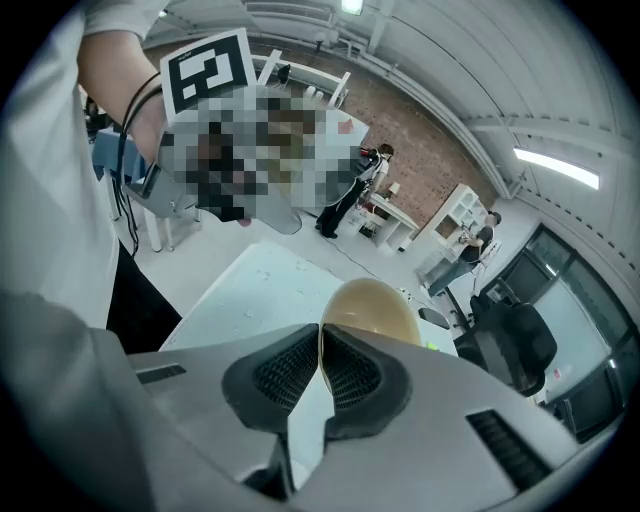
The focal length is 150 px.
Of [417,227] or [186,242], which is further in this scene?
[417,227]

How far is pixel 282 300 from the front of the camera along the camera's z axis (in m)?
0.263

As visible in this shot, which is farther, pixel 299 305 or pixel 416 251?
pixel 416 251

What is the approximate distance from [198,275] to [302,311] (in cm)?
107.8

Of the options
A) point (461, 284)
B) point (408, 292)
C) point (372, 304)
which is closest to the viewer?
point (372, 304)

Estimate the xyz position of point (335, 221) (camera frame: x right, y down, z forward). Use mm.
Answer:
(180, -367, 1934)

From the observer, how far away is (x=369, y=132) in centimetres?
206.1

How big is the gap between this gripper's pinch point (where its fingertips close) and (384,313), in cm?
8.5

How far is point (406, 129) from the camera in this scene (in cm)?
193.4

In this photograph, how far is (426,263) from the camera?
8.491 ft

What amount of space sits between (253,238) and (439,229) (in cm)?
345.2

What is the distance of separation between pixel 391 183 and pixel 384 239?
40.94 inches

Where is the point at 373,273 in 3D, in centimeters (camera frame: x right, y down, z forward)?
(69.1, 31.7, 194.6)

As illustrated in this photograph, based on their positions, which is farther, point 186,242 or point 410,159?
point 410,159

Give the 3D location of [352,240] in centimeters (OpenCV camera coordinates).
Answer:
(49.3, -14.9, 238.7)

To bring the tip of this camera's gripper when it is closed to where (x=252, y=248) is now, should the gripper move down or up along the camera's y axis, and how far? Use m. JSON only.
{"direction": "up", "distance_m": 0.056}

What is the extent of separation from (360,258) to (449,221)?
2.302m

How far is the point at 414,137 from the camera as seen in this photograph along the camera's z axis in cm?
197.8

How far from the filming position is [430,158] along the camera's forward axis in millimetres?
2115

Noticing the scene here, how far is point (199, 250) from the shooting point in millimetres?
1048

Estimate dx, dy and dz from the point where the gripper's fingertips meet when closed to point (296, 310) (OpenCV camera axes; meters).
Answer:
(-0.039, 0.057, 0.155)

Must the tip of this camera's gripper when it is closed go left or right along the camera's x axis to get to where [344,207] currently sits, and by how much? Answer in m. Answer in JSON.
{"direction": "right", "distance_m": 0.288}

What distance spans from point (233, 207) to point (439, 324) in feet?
2.380

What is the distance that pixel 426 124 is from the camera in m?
1.811

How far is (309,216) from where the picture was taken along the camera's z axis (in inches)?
91.91

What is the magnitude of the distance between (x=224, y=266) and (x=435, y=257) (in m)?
3.258

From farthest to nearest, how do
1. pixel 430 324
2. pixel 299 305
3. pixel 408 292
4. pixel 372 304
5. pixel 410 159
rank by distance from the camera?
pixel 410 159 → pixel 408 292 → pixel 430 324 → pixel 299 305 → pixel 372 304
